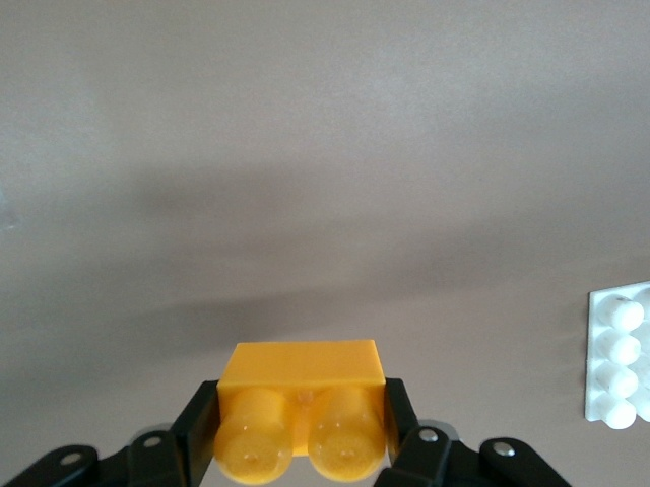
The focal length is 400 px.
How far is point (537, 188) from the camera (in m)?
0.292
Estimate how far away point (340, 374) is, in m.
0.149
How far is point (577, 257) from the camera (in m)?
0.311
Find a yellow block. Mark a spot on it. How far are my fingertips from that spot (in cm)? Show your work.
Where the fingertips would meet: pixel (303, 396), depth ≈ 16.4 cm
Yellow block: pixel (295, 398), depth ≈ 14.5 cm
Forward = object depth - fingertip depth = 14.5 - 16.4 = -1.9 cm
Right of the fingertips ≈ -0.2 cm
Down from the fingertips ≈ -0.7 cm
Straight-line distance = sqrt(forward^2 + right^2 + down^2) = sqrt((-1.9)^2 + (-0.2)^2 + (-0.7)^2) = 2.0 cm
